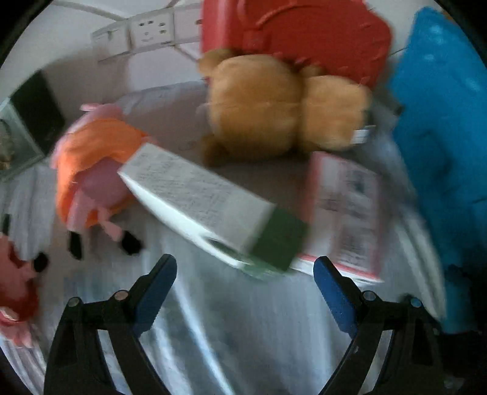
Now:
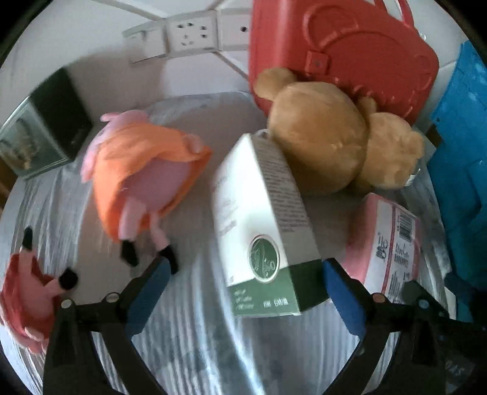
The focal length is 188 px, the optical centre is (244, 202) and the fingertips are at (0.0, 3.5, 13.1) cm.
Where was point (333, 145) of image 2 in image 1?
[262, 104]
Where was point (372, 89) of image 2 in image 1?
[316, 60]
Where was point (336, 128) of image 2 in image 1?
[266, 89]
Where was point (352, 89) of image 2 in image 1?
[294, 60]
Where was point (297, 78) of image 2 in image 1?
[234, 54]
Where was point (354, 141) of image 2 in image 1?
[285, 99]
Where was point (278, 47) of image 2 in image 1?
[218, 30]
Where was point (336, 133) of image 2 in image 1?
[266, 93]
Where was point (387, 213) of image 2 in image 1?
[335, 169]
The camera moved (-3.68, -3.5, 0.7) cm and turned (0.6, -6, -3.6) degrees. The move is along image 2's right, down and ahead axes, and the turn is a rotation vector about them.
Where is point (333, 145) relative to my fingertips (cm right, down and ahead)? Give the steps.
Same point in image 1: (262, 104)
Lens distortion: too large to triangulate
Depth by eye ~ 14.4 cm
Right of the camera ~ 7.7 cm
Down from the camera ~ -4.9 cm
Offset = (right, down, depth) - fingertips = (7.7, -4.9, 14.4) - (0.0, 3.5, 13.1) = (7.7, -8.4, 1.3) cm
Between the fingers? no
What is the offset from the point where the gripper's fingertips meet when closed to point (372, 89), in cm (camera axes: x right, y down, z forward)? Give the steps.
Same point in image 1: (316, 60)
Lens distortion: too large to triangulate
Depth by eye ~ 16.2 cm
Right of the camera ~ 16.0 cm
Down from the camera ~ -14.1 cm
Offset = (right, down, depth) - fingertips = (16.0, -14.1, 16.2) - (0.0, 3.5, 13.1) = (16.0, -17.6, 3.1) cm
Between the fingers? no
